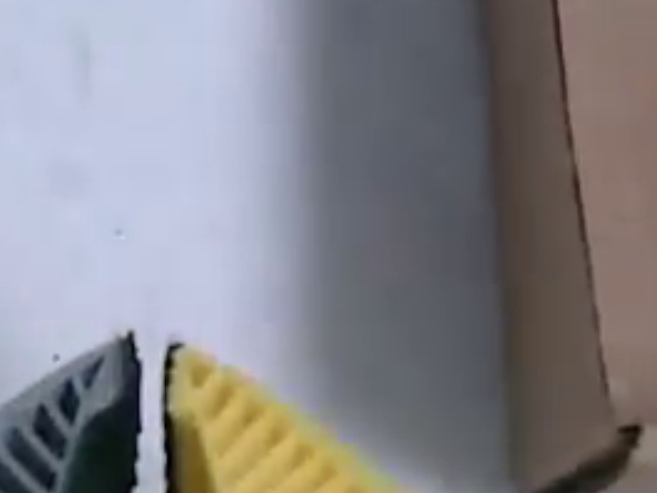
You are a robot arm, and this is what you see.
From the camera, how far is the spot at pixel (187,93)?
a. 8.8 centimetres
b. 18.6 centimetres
b
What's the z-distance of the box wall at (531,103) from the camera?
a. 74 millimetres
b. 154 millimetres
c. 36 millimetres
b
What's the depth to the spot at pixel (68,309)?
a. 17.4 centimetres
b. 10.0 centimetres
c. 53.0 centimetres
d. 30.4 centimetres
a
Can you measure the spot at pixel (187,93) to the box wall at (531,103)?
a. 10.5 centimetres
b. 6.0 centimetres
b
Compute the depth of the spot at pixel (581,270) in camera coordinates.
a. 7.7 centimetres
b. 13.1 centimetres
b
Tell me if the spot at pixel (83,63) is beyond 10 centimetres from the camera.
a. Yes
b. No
a
